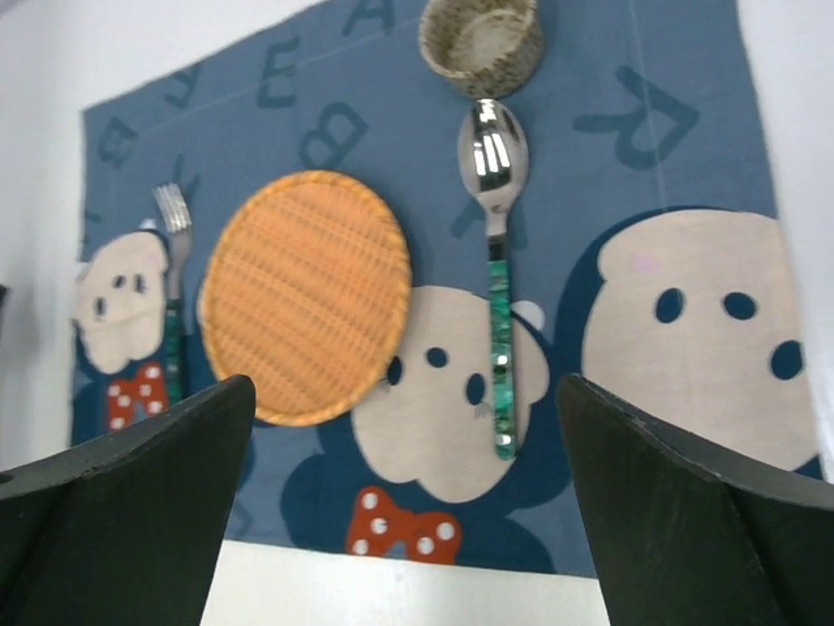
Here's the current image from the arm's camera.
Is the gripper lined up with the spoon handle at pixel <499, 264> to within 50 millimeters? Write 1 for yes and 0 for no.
0
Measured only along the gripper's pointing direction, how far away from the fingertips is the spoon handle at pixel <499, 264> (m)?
0.140 meters
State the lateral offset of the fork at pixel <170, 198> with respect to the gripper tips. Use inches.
left by 8.6 inches
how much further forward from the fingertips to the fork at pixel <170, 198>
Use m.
0.295 meters
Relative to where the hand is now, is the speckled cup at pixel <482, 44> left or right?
right
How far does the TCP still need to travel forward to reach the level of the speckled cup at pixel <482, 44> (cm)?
26.9 centimeters
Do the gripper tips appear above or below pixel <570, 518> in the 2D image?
above
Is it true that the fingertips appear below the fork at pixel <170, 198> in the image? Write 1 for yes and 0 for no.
1
